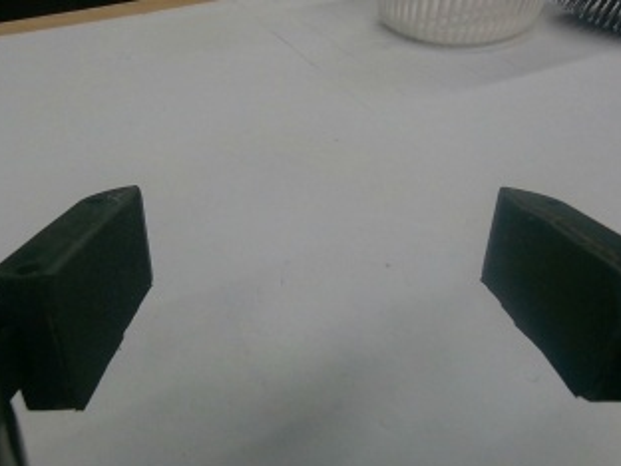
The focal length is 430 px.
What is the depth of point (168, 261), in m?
0.170
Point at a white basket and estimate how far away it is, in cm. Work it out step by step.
Position in the image: (448, 22)
Endpoints: (385, 22), (532, 22)
Apparent span = 532 - 385 = 147 px
Actual span: about 10.7 cm
Depth = focal length * actual span / apparent span = 430 * 10.7 / 147 = 31.3 cm
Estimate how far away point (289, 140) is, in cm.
23.0
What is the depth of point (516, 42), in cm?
31.9
